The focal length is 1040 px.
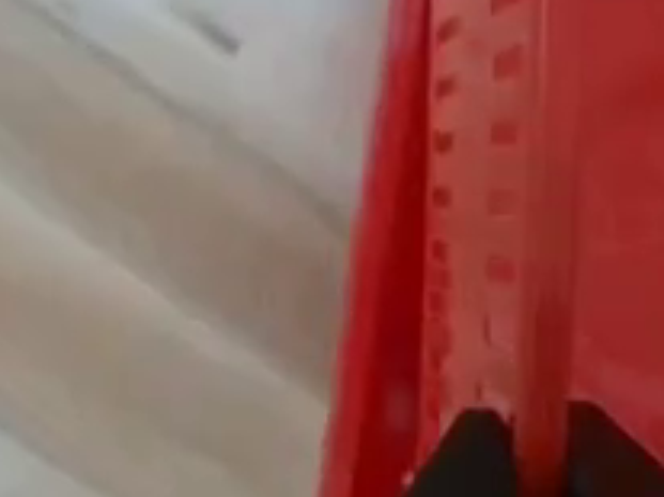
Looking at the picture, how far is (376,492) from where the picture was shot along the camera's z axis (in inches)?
7.02

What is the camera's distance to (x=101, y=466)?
0.233 meters

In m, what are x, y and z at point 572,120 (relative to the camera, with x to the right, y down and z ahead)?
(0.023, -0.012, 0.099)

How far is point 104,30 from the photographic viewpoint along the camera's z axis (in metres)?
0.225

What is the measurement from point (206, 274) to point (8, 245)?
0.043 m

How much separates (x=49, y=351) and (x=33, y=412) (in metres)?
0.014

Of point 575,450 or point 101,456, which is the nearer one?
point 575,450

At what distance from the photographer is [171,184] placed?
22.9 centimetres

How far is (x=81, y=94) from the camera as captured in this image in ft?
0.741

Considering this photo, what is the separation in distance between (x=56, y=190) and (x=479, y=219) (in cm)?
13.4

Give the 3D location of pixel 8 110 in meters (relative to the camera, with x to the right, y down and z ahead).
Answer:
(-0.069, -0.029, 0.225)

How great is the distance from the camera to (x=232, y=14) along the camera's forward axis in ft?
0.744

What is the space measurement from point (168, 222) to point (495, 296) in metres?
0.132

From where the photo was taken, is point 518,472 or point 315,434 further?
point 315,434

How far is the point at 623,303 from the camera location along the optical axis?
18.9cm

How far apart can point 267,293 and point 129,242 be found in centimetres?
3.2

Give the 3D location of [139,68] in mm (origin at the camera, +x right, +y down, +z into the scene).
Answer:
(-41, -39, 226)

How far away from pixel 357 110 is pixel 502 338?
132 mm

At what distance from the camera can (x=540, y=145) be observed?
99 millimetres

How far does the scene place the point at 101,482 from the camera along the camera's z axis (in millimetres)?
233
